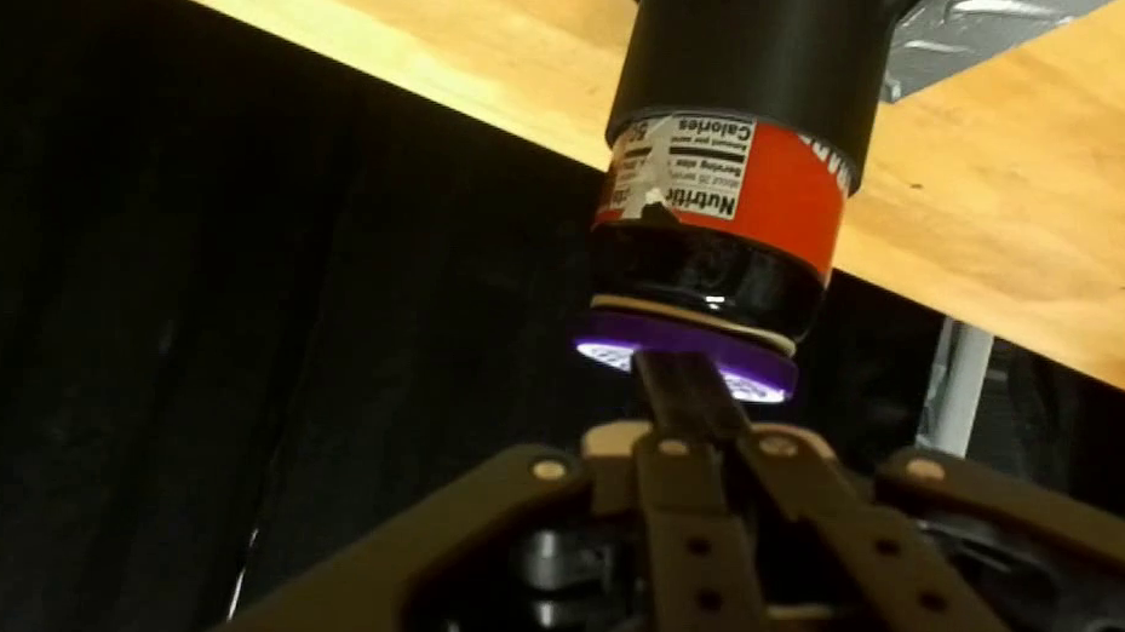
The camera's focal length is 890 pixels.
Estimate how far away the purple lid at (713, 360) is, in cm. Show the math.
Real size ≈ 6.3 cm
Edges: (582, 327), (796, 382)
Size in pixels = sqrt((796 - 582)^2 + (382 - 327)^2) = 221 px
Depth = focal length * real size / size in pixels = 890 * 6.3 / 221 = 25.4 cm
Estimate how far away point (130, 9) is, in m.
0.668
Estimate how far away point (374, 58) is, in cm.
45.1
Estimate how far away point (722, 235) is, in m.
0.239
